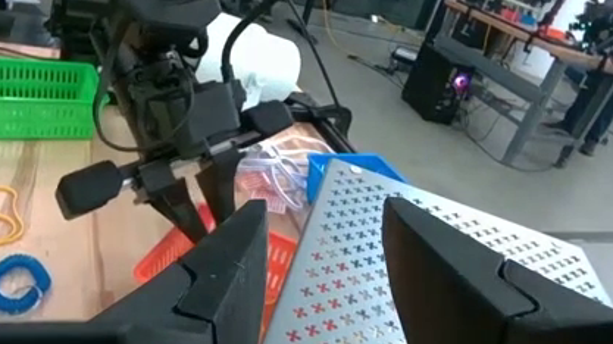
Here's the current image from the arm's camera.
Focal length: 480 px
I'd like the distance from the camera to point (459, 65).
A) 230 cm
B) 785 cm
C) 346 cm
D) 521 cm
Answer: C
Work out how far point (85, 224) is from the camera's viewpoint.
A) 45 cm
B) 73 cm
Answer: A
What distance separates point (596, 84) from the camera?
A) 122 cm
B) 344 cm
C) 73 cm
D) 205 cm
Answer: B
